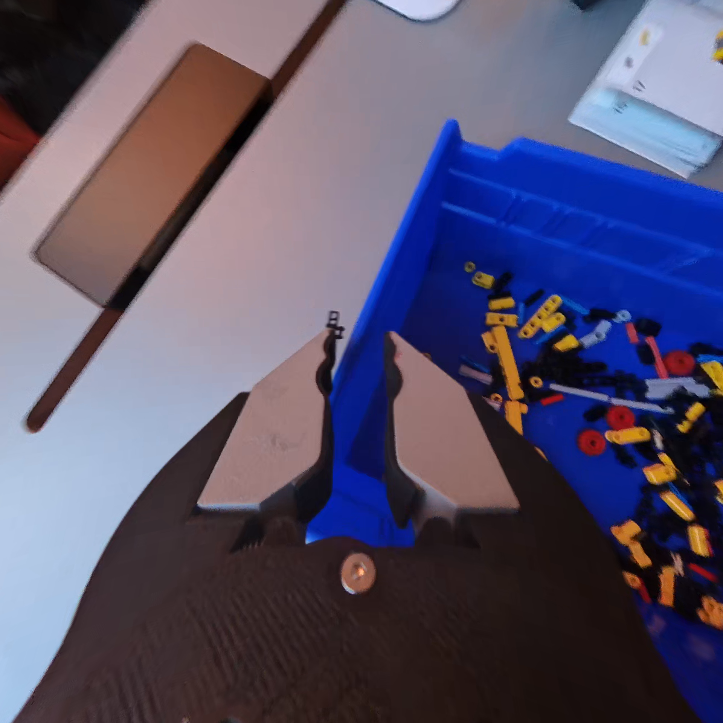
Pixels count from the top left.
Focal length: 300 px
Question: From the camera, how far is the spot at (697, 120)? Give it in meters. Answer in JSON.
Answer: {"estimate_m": 0.213}

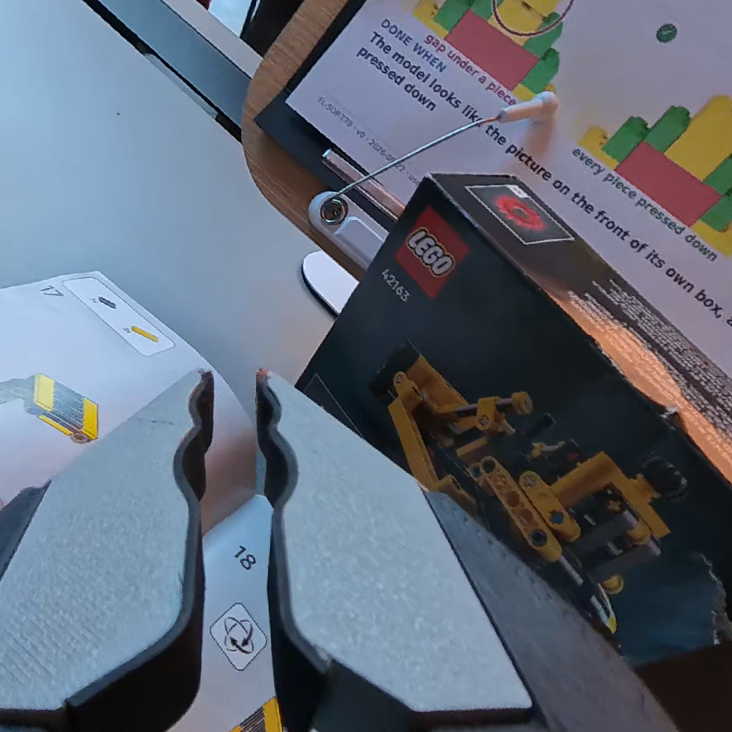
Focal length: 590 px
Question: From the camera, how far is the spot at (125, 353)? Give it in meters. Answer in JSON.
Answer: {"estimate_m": 0.192}

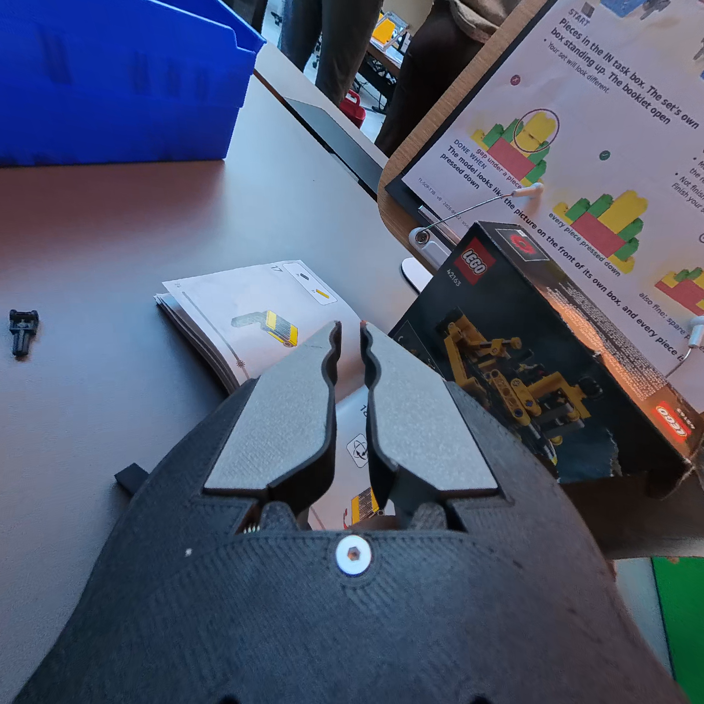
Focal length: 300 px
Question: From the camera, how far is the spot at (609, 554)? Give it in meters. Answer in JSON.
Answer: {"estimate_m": 0.143}

